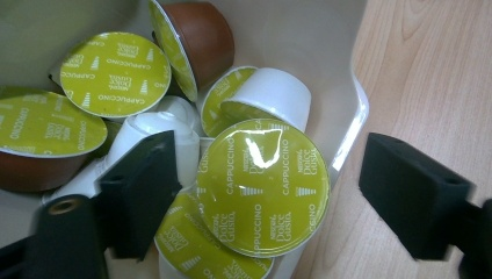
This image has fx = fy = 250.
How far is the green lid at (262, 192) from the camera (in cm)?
9.4
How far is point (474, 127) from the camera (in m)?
0.171
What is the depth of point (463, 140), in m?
0.169
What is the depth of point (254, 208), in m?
0.085
